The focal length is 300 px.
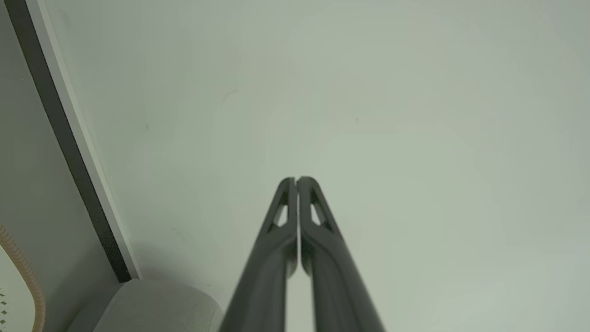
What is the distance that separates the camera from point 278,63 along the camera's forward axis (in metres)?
0.537

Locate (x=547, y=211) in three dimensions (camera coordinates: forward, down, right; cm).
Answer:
(68.5, 10.5, 58.3)

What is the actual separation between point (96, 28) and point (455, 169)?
29.38 inches

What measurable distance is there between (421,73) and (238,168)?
408 millimetres

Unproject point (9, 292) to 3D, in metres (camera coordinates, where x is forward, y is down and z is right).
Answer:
(0.396, 0.176, -0.397)

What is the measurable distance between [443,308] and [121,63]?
1025 mm

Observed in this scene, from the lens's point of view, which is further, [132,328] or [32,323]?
[132,328]

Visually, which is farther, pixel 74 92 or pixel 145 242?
pixel 145 242

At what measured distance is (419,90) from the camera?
55.7 cm

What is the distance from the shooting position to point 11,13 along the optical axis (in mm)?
491

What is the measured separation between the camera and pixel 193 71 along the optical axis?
546mm

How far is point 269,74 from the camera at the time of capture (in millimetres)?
547

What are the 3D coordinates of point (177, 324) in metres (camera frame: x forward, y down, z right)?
(0.613, 0.328, -0.242)

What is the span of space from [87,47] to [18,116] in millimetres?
180

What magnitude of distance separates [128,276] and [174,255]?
16.9cm

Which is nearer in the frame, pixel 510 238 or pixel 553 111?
pixel 553 111

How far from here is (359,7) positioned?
48.9 cm

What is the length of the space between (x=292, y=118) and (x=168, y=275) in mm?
586

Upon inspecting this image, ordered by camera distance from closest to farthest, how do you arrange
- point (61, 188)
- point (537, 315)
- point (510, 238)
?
1. point (61, 188)
2. point (510, 238)
3. point (537, 315)

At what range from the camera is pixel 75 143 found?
0.620m

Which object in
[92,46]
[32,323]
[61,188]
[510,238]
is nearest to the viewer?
[32,323]

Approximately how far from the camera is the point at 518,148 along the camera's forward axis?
609 millimetres

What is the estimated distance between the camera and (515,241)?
73.7cm
